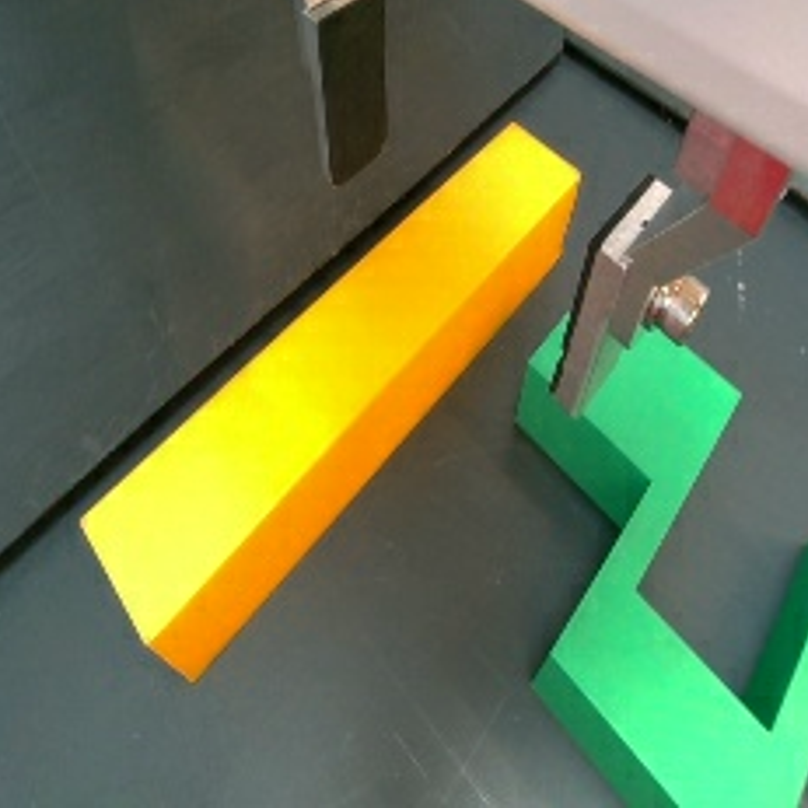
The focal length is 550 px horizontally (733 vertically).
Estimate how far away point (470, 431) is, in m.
0.214
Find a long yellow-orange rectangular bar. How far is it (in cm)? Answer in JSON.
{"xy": [211, 522], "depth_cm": 15.6}
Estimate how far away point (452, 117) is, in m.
0.275
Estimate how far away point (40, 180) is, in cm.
18.0
